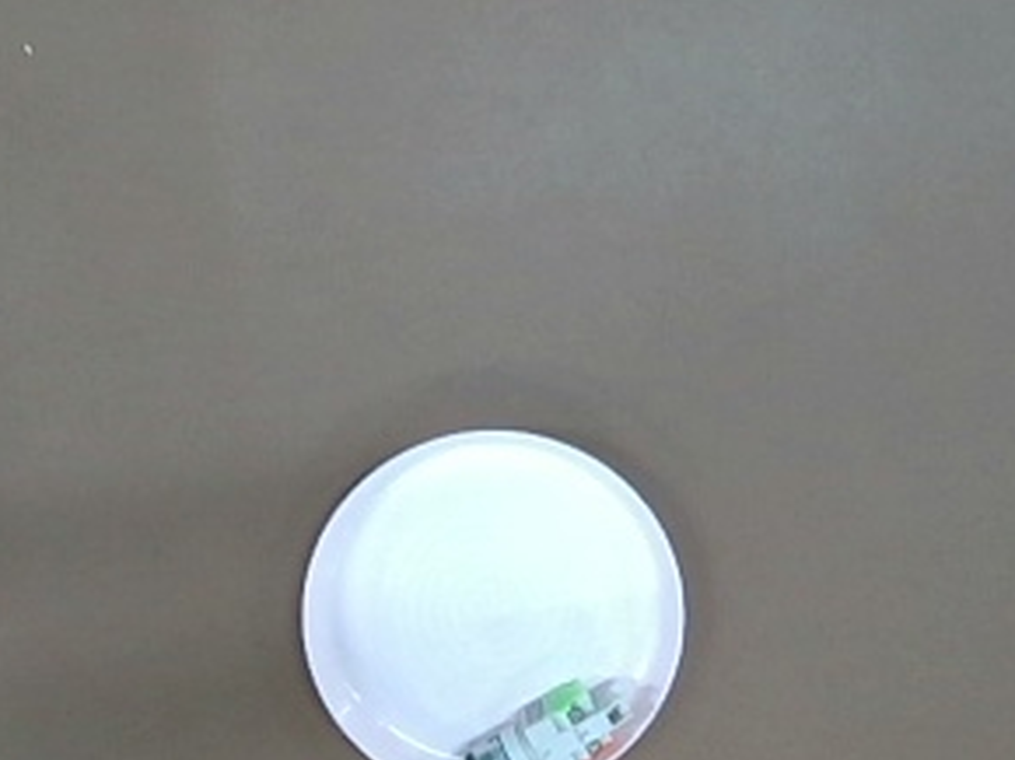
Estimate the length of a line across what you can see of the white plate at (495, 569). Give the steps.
Physical size: about 18.2 cm
Opposite edges: (314, 670), (668, 549)
Size in pixels = sqrt((668 - 314)^2 + (670 - 549)^2) = 374 px
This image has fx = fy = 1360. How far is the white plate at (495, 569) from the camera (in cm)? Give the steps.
Depth = focal length * physical size / size in pixels = 1360 * 18.2 / 374 = 66.2 cm
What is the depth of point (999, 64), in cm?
63.9
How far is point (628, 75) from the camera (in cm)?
64.1
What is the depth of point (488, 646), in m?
0.668
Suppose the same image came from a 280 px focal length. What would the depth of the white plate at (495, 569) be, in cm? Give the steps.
Depth = focal length * physical size / size in pixels = 280 * 18.2 / 374 = 13.6 cm
